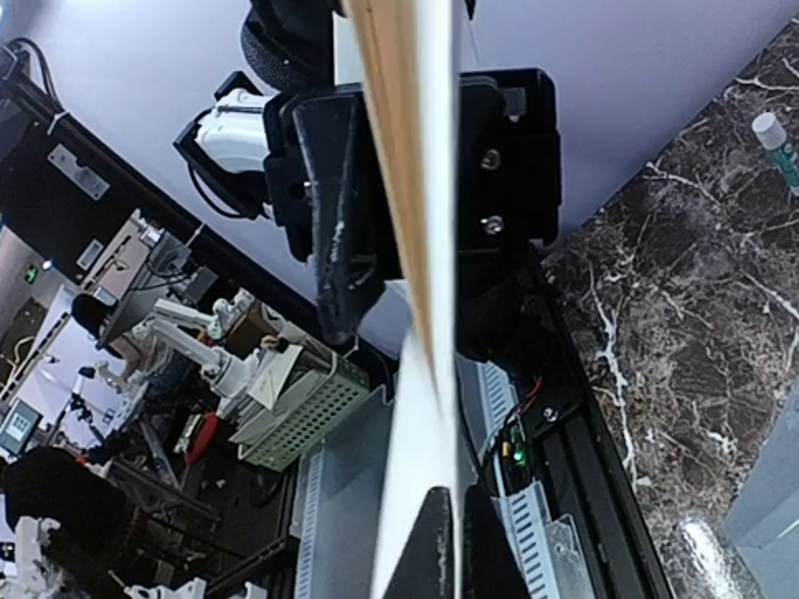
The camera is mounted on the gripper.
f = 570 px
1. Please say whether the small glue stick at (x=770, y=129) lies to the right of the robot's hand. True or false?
true
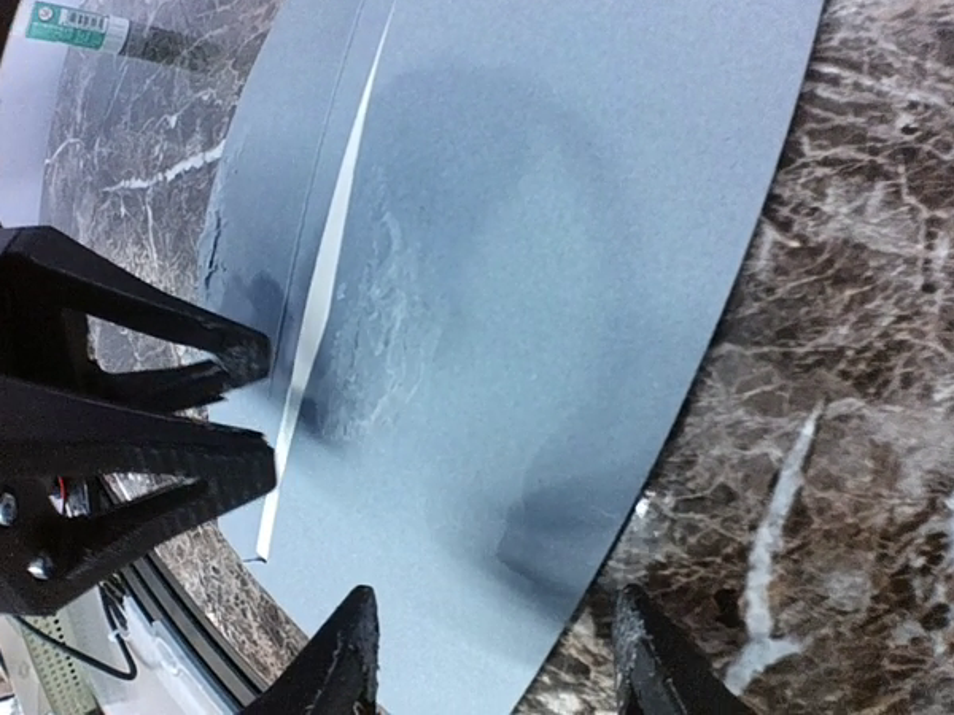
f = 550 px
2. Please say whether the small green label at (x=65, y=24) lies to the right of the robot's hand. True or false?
false
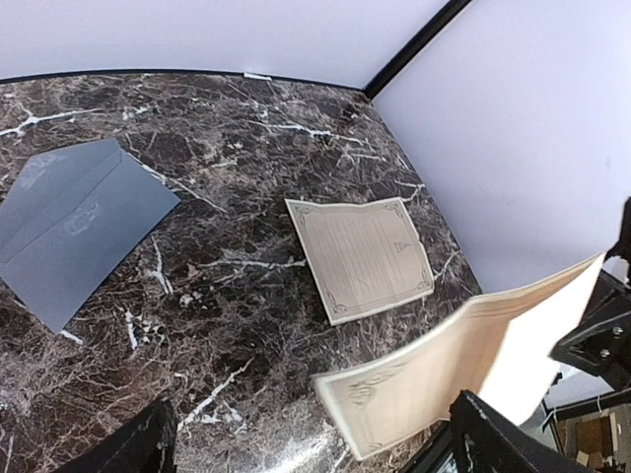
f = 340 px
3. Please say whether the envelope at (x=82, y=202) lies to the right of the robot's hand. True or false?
false
